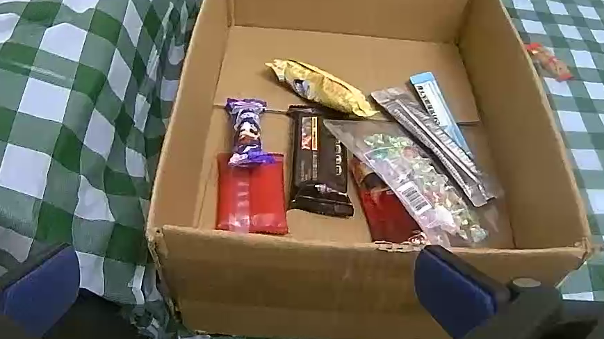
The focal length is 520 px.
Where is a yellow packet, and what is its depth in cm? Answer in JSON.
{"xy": [324, 86], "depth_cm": 47.3}
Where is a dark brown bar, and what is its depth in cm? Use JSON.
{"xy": [321, 171], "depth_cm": 42.0}
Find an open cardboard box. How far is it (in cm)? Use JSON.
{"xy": [333, 283], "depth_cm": 30.4}
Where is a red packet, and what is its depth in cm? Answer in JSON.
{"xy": [251, 194], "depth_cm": 41.5}
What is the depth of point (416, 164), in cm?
41.7
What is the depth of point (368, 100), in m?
0.505
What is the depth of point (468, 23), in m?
0.531
